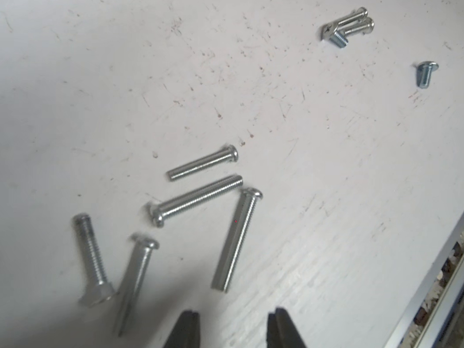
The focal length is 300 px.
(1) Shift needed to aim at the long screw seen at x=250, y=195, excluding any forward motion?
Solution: 7 mm right and 6 mm up
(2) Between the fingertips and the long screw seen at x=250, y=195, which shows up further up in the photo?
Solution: The long screw seen at x=250, y=195
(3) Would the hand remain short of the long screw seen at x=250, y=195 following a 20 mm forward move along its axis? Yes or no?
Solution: Yes
